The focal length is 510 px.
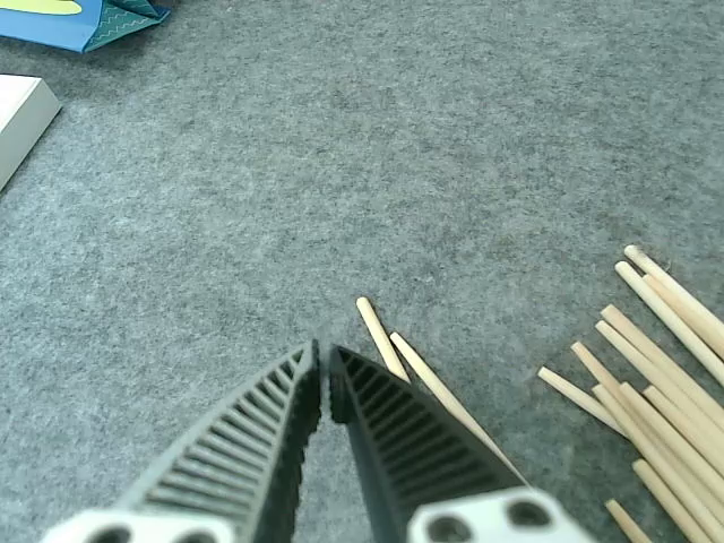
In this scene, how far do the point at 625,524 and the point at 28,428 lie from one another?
238mm

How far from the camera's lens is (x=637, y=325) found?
0.210 meters

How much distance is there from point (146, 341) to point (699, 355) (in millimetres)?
231

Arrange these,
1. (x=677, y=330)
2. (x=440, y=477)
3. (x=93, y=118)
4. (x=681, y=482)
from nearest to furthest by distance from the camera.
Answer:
1. (x=440, y=477)
2. (x=681, y=482)
3. (x=677, y=330)
4. (x=93, y=118)

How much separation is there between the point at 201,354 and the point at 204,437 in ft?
0.461

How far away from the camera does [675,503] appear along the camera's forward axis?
173mm

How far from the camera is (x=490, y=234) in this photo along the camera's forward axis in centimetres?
24.0

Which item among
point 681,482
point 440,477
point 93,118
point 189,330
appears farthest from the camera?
point 93,118

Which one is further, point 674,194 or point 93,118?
point 93,118

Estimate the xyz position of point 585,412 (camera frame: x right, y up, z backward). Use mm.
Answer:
(86, -53, -195)

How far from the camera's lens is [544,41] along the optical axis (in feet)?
0.993

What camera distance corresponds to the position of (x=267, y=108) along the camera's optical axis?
0.997ft

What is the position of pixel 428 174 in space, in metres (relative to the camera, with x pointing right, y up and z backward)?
(0.035, 0.050, -0.262)

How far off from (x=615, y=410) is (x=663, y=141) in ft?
0.475

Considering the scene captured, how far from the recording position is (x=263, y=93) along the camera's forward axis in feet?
1.022

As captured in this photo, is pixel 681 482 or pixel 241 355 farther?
pixel 241 355

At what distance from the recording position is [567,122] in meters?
0.269

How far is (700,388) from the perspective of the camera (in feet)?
0.619

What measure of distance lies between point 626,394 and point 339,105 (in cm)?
20.9

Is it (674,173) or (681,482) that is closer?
(681,482)

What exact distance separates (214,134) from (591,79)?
0.214 metres

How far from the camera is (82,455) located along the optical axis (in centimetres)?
21.2

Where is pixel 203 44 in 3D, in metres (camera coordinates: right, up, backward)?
(-0.105, 0.152, -0.344)
